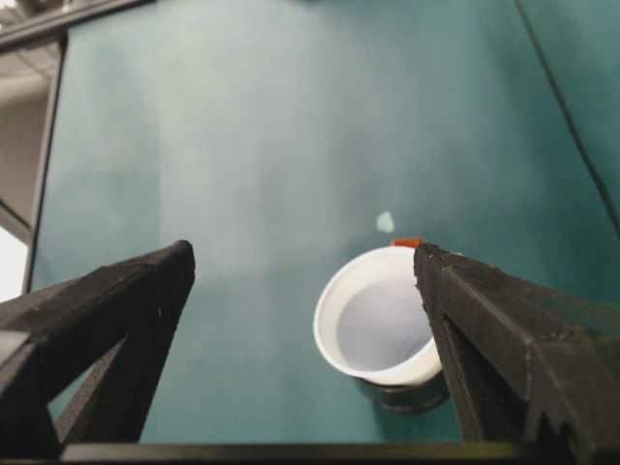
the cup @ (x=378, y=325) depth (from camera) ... 37.7 cm
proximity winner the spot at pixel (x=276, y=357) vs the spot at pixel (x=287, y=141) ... the spot at pixel (x=276, y=357)
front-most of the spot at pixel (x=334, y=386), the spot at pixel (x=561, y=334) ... the spot at pixel (x=561, y=334)
